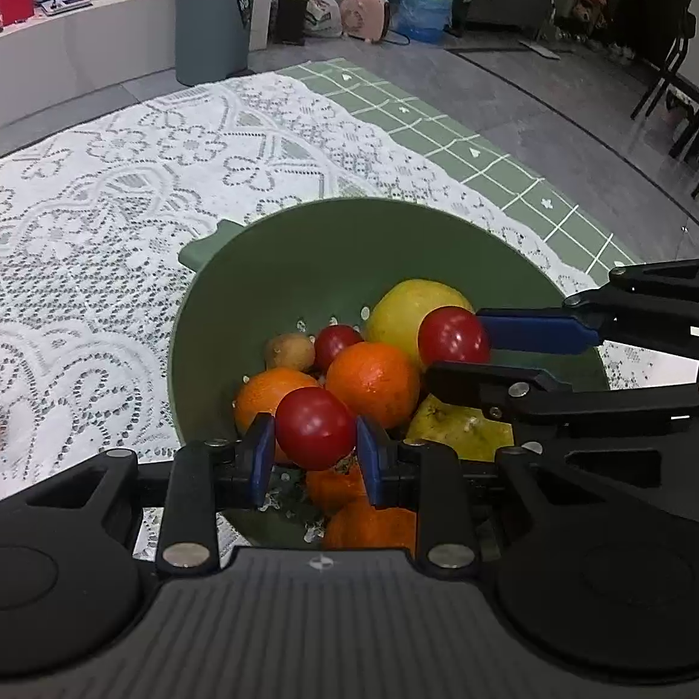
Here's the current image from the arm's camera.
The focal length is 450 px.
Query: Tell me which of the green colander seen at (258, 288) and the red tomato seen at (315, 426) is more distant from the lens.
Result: the green colander
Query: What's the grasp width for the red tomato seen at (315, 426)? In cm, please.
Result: 2.6cm
